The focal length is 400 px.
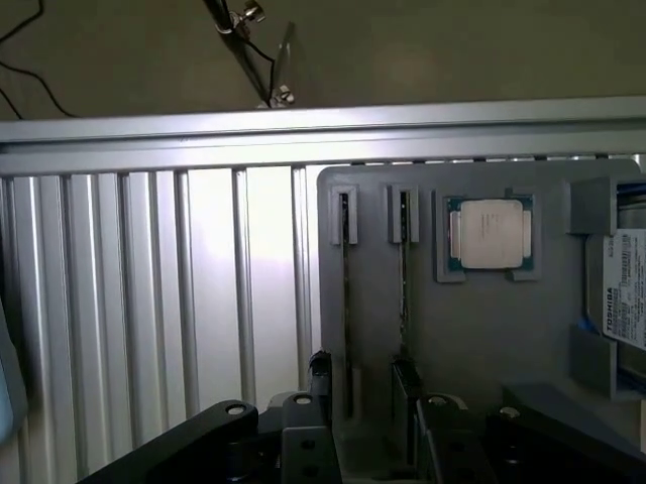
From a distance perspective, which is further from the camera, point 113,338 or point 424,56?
point 424,56

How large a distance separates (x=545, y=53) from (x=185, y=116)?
1190mm

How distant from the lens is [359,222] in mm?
253

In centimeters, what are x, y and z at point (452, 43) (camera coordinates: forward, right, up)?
(110.3, 36.5, 56.8)

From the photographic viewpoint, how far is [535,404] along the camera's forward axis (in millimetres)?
225

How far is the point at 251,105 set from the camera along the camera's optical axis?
112.5cm

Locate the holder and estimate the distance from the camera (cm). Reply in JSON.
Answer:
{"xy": [485, 333], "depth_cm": 25.4}

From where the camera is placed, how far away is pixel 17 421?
0.789 ft

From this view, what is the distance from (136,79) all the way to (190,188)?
106.8 cm

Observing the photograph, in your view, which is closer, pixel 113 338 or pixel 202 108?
pixel 113 338

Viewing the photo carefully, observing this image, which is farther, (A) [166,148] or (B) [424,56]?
(B) [424,56]

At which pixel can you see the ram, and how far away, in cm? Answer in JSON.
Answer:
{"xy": [345, 292], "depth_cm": 25.2}

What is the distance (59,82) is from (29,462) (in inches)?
47.26

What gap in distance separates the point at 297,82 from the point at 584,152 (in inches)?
38.07

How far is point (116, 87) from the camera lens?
1131mm

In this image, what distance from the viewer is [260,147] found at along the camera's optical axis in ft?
0.861

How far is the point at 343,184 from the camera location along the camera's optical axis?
0.829ft

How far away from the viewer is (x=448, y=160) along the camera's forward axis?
26.1 centimetres

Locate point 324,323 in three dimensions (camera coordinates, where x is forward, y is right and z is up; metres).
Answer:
(0.257, 0.001, -0.050)
